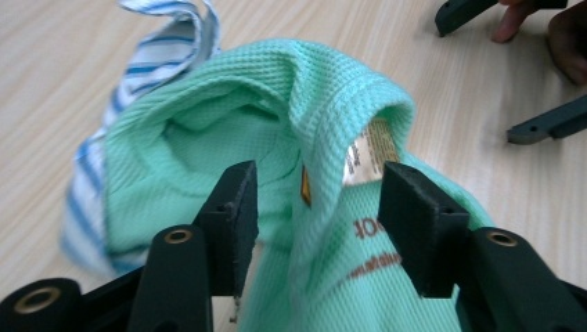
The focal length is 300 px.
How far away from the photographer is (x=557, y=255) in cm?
15.7

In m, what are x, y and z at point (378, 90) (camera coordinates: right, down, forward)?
(0.034, -0.030, 0.119)

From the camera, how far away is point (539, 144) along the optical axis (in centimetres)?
18.8

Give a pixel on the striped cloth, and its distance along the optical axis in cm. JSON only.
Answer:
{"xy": [89, 194], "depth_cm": 14.3}

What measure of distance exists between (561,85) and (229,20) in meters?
0.24

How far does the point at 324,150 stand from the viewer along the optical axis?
0.346ft

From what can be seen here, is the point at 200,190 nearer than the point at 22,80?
Yes

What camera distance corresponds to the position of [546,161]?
183 mm

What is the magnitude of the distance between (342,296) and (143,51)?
175 mm

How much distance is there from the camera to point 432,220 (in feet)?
0.24

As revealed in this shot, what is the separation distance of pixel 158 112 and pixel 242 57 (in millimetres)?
50

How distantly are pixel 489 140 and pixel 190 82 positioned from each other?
7.01 inches

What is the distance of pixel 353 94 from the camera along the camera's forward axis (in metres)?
0.12

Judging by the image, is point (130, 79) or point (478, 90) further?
point (478, 90)

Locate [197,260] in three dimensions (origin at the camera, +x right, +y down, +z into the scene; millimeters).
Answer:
(-20, 19, 61)

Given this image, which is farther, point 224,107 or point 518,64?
point 518,64

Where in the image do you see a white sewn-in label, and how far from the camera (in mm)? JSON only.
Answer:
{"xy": [370, 155], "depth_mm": 152}

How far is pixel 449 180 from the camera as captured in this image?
0.17 meters

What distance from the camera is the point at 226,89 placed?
15.1 cm

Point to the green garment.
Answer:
(305, 125)
